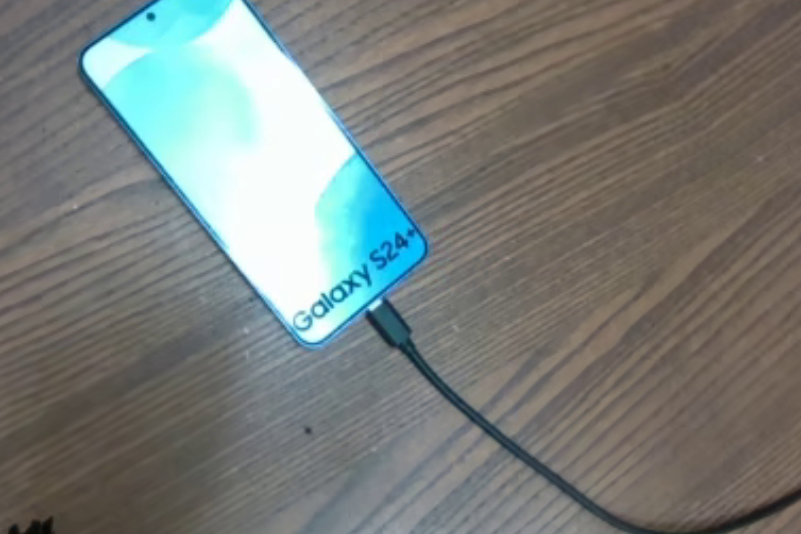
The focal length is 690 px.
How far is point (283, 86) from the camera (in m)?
0.302
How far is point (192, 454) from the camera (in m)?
0.305
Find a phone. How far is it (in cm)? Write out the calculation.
Location: (196, 77)
Edges: (141, 9), (375, 301)
Span in pixels = √((375 − 141)² + (301 − 9)²) = 374 px
True span ≈ 15.8 cm
Distance = focal length × true span ÷ span in pixels = 690 × 15.8 ÷ 374 = 29.1 cm
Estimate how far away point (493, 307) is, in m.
0.338
